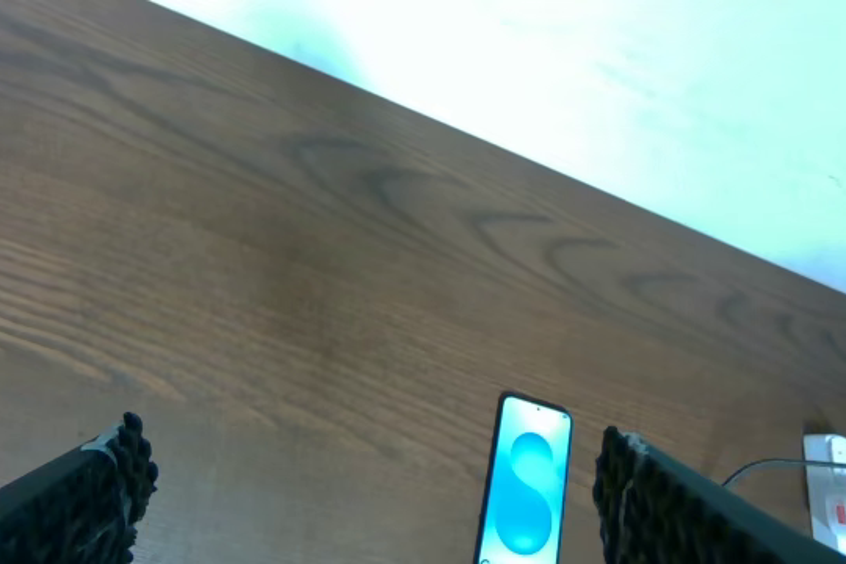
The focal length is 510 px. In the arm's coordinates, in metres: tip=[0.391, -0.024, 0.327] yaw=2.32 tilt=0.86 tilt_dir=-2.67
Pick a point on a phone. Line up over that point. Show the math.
Phone: at (533, 431)
Going straight down, the gripper lands at: (242, 470)
Gap right in the picture ≈ 0.257 m
Gap up in the picture ≈ 0.035 m
Picture right, in the arm's axes = (cos(yaw), sin(yaw)) = (cos(2.32), sin(2.32)) = (-0.681, 0.732)
Picture up, in the arm's axes = (-sin(yaw), cos(yaw)) = (-0.732, -0.681)
Move = gap right × picture right + gap up × picture up = 0.257 × (-0.681, 0.732) + 0.035 × (-0.732, -0.681) = (-0.201, 0.164) m
New position = tip + move = (0.391, -0.024) + (-0.201, 0.164) = (0.190, 0.140) m
Distance to move = √((-0.201)² + 0.164²) = 0.259 m
Lined up before moving (within 0.02 m)? 0.259 ≥ 0.02, so no
